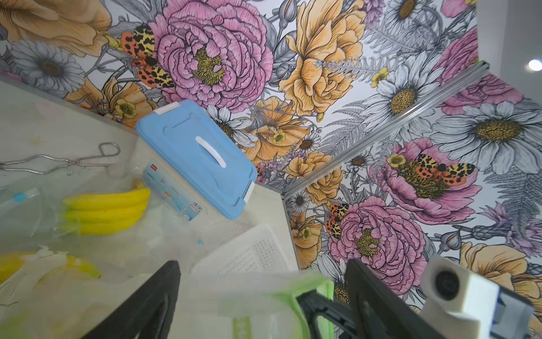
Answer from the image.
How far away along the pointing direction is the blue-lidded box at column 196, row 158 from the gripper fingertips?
38.7 cm.
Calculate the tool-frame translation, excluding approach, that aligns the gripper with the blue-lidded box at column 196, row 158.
18.0 cm to the left, then 12.5 cm down.
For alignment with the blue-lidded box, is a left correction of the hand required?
Yes.
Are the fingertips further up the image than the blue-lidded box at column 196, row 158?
No.
